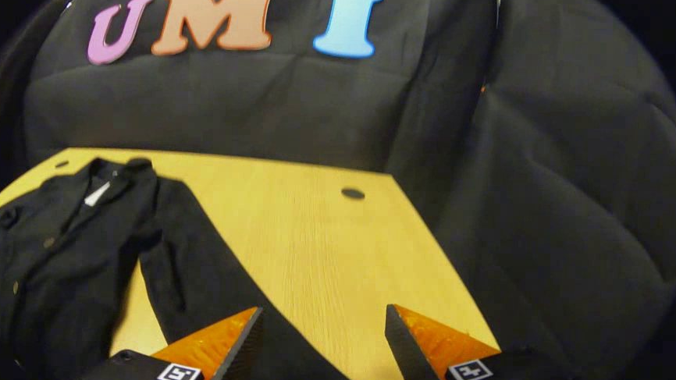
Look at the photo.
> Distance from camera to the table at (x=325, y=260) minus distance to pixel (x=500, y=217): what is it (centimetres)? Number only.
-35.6
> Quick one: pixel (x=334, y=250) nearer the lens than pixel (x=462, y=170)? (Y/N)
Y.
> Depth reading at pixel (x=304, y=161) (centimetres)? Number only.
77.5
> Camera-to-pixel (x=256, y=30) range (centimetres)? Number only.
58.2
